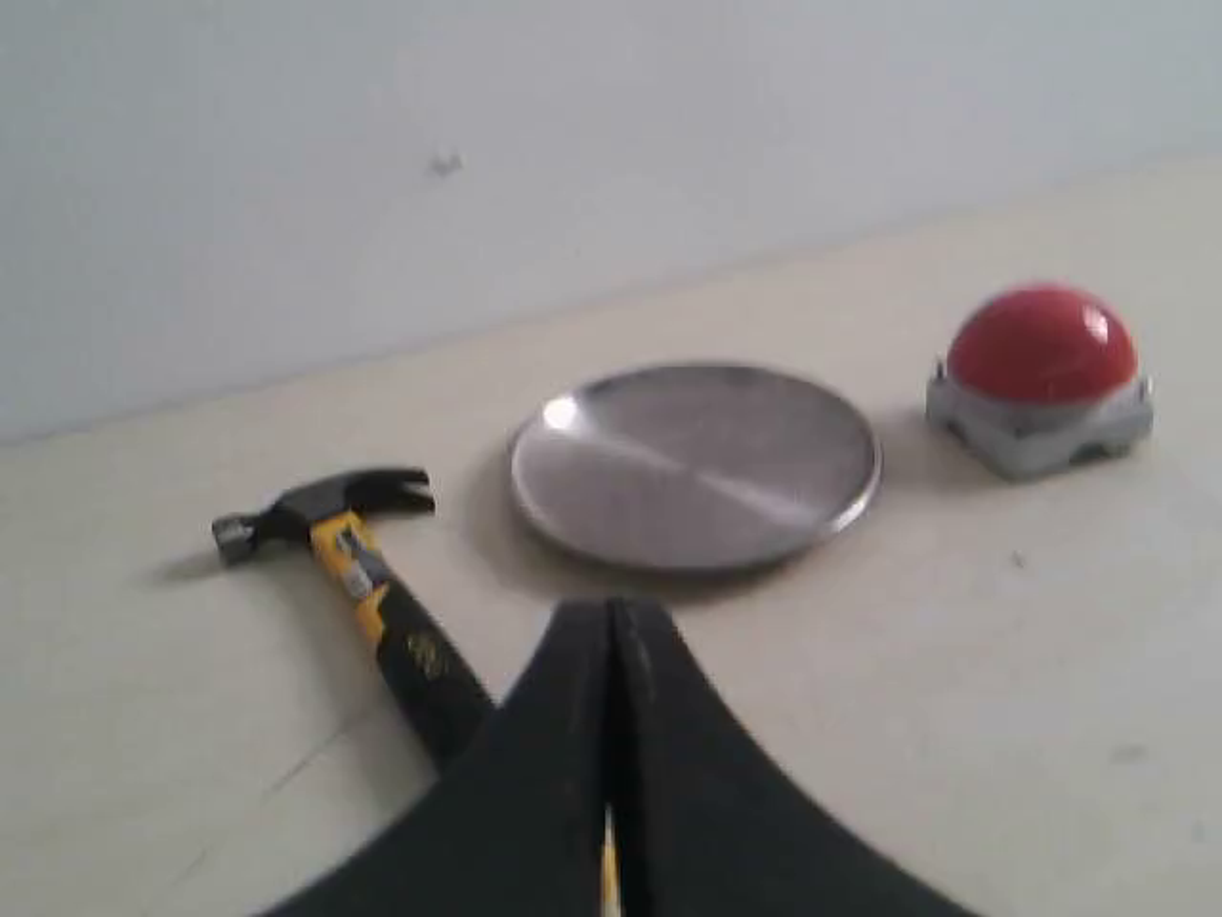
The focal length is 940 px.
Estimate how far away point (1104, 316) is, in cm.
48.5
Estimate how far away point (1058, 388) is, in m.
0.47
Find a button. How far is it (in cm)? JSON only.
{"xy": [1045, 369], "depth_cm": 47.3}
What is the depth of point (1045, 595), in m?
0.41
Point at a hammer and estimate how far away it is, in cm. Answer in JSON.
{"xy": [365, 583], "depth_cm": 43.1}
